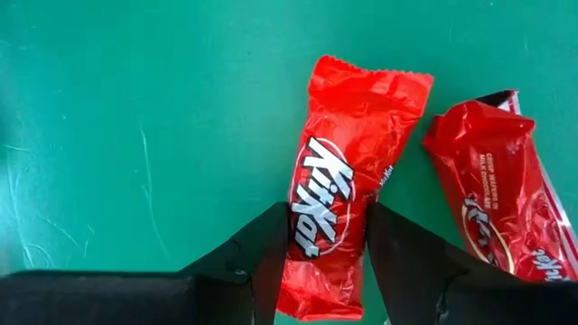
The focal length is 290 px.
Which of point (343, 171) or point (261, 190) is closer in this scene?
point (343, 171)

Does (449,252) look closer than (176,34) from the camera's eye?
Yes

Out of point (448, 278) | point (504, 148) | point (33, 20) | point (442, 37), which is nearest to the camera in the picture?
point (448, 278)

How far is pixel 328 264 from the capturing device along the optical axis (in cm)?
9.6

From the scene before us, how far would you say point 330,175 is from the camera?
91 millimetres

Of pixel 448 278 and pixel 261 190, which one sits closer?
pixel 448 278

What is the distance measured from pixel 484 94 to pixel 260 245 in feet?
0.29

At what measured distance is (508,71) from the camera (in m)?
0.10

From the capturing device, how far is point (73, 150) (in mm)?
127

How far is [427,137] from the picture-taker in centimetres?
9.5

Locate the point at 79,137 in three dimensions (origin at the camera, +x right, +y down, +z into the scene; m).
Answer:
(-0.092, -0.012, 0.126)

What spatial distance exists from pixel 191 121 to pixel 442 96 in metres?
0.09

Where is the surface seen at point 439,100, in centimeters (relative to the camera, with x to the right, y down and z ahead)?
(5.1, -2.2, 9.9)

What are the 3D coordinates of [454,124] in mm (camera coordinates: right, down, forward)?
(48, -12, 86)

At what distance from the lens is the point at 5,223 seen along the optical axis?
0.447 feet

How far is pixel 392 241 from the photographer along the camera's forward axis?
7.8cm

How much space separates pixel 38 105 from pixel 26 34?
0.03m

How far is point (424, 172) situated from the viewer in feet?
0.33

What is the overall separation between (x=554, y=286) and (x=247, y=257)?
51mm

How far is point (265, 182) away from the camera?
0.11m

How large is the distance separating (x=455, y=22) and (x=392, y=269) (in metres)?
0.08

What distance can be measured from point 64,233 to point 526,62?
194mm

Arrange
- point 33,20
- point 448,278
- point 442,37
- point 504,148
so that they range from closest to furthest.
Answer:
point 448,278 < point 504,148 < point 442,37 < point 33,20
